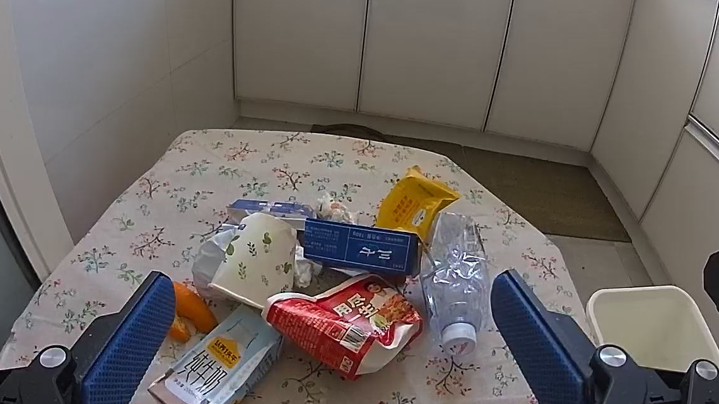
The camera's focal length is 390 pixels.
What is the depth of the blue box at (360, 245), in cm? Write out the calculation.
Physical size ≈ 4.4 cm
Endpoints: (357, 271), (364, 225)
Size in pixels = √((364 − 357)² + (271 − 225)²) = 47 px
Depth = focal length × physical size ÷ size in pixels = 390 × 4.4 ÷ 47 = 36.5 cm
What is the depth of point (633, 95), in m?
0.869
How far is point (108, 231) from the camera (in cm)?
42.5
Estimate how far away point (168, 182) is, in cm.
52.3
